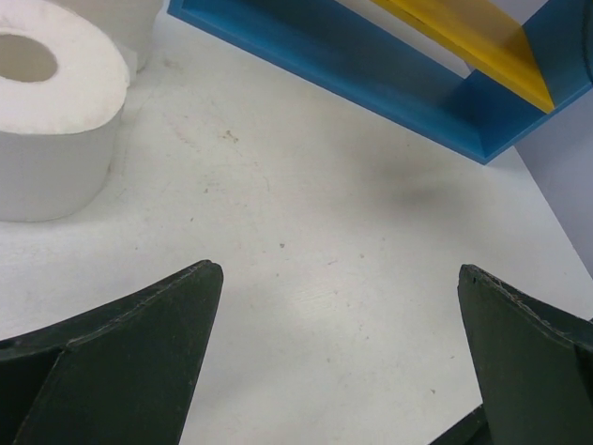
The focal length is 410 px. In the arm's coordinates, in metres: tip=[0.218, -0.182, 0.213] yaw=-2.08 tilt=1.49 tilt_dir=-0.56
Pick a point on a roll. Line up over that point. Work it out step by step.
Roll: at (39, 69)
Spot straight below the gripper: (186, 378)
Offset right in the image ≈ -0.146 m
Offset up in the image ≈ 0.143 m
Image right, in the arm's axes = (cos(yaw), sin(yaw)) = (cos(-2.08), sin(-2.08)) = (-0.487, -0.873)
Image up, in the arm's axes = (-sin(yaw), cos(yaw)) = (0.873, -0.487)
Move = offset right × image right + offset up × image up = -0.146 × (-0.487, -0.873) + 0.143 × (0.873, -0.487) = (0.196, 0.058) m
Goal = tip + move = (0.218, -0.182) + (0.196, 0.058) = (0.414, -0.124) m
Distance to move = √(0.196² + 0.058²) = 0.204 m
Already lined up (within 0.02 m)? 0.204 ≥ 0.02, so no
